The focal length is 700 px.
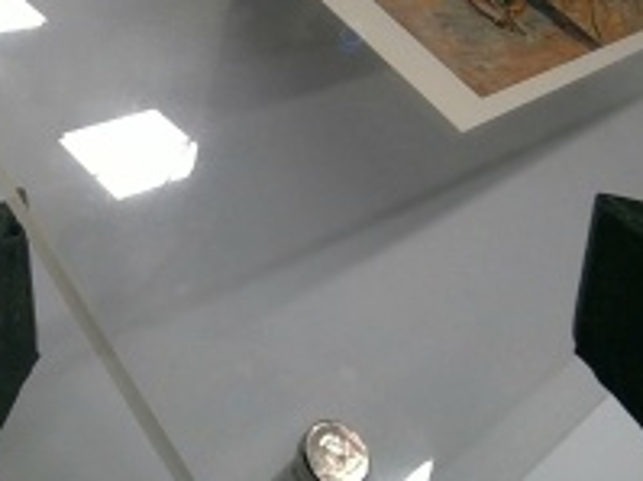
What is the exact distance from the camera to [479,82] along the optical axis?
153 millimetres

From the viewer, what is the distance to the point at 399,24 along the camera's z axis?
0.160 meters

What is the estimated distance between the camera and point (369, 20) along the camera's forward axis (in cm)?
15.7

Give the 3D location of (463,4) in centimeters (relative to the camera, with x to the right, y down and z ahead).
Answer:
(3.4, -5.7, 17.3)

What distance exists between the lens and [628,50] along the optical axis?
19.1 centimetres

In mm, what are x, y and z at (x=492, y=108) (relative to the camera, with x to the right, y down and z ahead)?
(35, -27, 149)

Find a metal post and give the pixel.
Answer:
(305, 479)

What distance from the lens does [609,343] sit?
0.319 feet

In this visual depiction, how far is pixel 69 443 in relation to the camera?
0.417ft

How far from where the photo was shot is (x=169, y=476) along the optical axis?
13.3cm

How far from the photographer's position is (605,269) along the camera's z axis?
3.76 inches
